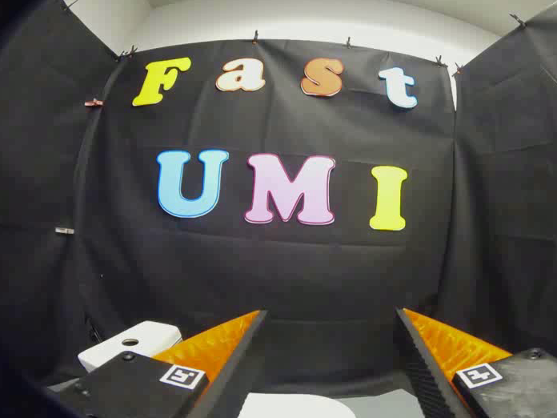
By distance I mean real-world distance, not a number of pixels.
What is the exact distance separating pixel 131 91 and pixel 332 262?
1.49 metres

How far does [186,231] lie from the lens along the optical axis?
1.05m

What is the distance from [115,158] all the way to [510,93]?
1.83m

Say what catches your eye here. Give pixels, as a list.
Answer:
- white cistern [125,344]

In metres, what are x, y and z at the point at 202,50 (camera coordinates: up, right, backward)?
(1.016, -0.496, -1.197)

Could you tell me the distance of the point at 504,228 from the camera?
0.69 m

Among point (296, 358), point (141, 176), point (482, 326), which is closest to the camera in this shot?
point (482, 326)

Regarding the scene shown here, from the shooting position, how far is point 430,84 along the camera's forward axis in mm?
1082

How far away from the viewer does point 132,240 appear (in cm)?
106.3

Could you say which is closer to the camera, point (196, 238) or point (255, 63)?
point (196, 238)

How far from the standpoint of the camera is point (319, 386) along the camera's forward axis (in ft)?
3.22

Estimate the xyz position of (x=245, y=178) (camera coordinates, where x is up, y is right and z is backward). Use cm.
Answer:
(14.5, -14.1, -108.1)

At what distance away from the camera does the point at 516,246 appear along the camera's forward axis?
0.63 metres

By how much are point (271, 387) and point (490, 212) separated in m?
1.34

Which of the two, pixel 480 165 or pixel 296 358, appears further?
pixel 296 358

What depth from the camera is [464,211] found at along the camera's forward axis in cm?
92.2

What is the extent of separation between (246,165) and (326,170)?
33.8 cm

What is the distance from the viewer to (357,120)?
1100mm
